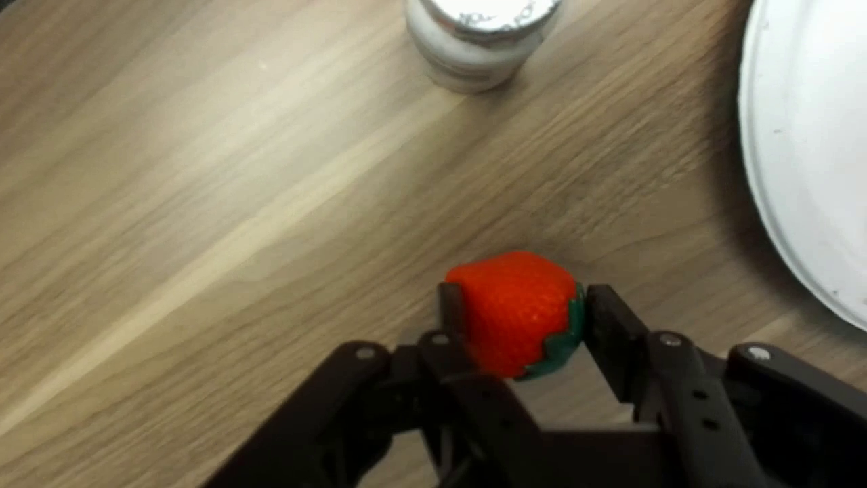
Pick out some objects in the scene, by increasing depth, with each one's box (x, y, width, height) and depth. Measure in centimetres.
white bottle: [406, 0, 154, 93], 12.6 cm
white plate: [739, 0, 128, 330], 19.2 cm

